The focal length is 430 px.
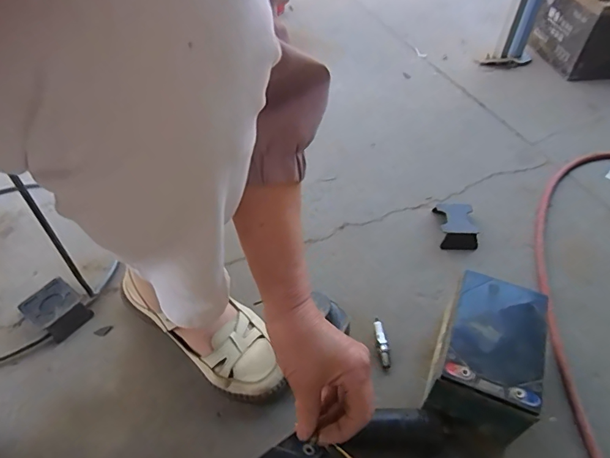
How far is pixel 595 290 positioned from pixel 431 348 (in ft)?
0.890

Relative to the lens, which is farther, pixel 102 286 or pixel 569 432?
pixel 102 286

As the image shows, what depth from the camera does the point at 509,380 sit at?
0.431m

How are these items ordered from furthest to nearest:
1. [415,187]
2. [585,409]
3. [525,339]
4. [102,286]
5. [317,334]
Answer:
[415,187] → [102,286] → [585,409] → [525,339] → [317,334]

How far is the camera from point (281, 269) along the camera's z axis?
36.4cm

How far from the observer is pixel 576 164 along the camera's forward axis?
2.620 feet

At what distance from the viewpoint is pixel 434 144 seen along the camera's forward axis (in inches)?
34.74

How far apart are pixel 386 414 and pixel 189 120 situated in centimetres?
40.5

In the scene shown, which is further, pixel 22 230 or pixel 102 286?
pixel 22 230

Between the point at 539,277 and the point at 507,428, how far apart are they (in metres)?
0.273

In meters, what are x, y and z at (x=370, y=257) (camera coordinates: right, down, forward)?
(0.101, 0.044, 0.666)

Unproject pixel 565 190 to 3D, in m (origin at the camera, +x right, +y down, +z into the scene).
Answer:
(0.459, -0.068, 0.761)

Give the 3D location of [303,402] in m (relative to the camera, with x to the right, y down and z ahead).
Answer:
(-0.001, 0.148, 0.366)

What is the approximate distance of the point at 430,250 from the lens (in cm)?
67.3

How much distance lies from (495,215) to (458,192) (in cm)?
7.7

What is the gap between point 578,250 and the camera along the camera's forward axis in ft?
2.176

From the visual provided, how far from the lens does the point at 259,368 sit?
49.7 cm

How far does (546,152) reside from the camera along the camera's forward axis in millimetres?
831

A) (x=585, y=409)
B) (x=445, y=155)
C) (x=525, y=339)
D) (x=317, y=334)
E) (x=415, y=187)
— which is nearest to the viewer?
(x=317, y=334)

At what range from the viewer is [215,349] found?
0.495 meters

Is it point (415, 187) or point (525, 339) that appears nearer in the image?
point (525, 339)

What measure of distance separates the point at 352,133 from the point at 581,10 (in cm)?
59.5

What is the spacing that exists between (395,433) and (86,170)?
1.332 ft
